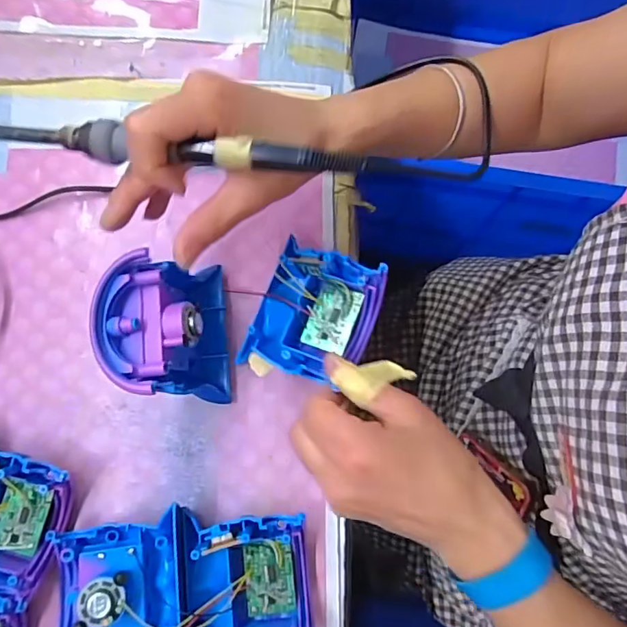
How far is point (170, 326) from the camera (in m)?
0.280
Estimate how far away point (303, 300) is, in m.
0.304
